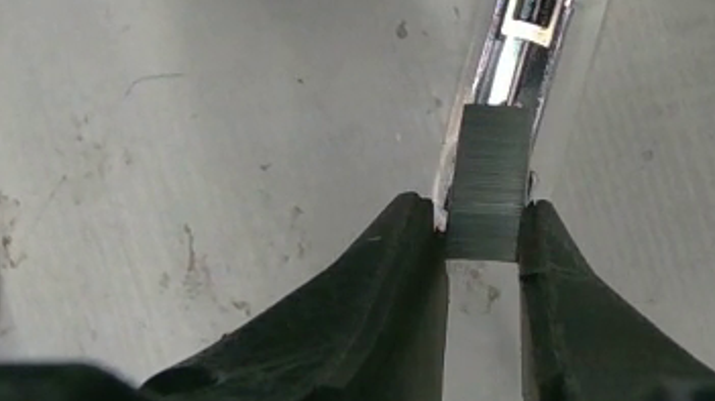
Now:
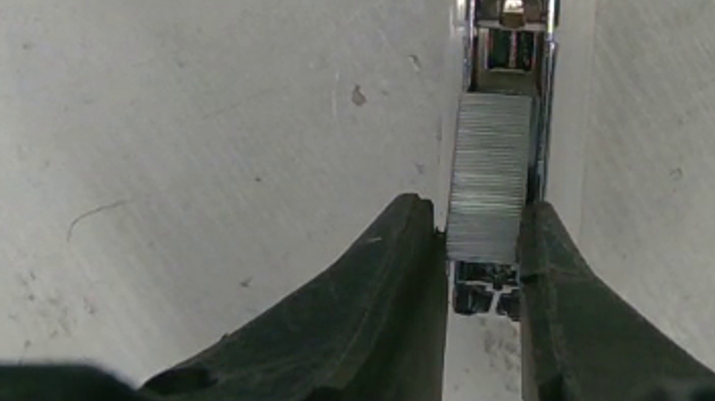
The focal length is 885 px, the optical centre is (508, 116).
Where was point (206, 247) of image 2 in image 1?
[240, 128]
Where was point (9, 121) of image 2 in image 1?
out of view
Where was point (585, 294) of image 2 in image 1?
on the gripper
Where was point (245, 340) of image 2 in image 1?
on the gripper
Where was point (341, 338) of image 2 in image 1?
on the gripper
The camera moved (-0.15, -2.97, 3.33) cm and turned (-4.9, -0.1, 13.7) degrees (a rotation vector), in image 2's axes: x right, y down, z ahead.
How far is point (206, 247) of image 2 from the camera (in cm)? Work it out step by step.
Match in image 1: (240, 128)
Lens distortion: small
With the camera's turn undone = (240, 128) rotated by (4.9, 0.1, -13.7) degrees = (243, 116)
Shift in y = 116 - 247 = -131 px
Pixels from centre = 116 - 116 = 0 px
Depth = (focal length × move down - pixels from centre × move ahead) / shift = (885 × (-2.97) - 0 × 3.33) / (-131) = (-2628.45 - 0) / (-131) = -2628.45 / (-131) = 20.1 cm
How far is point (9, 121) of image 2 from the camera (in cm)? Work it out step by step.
Match in image 1: out of view, so can't triangulate
Depth ≈ 19.9 cm
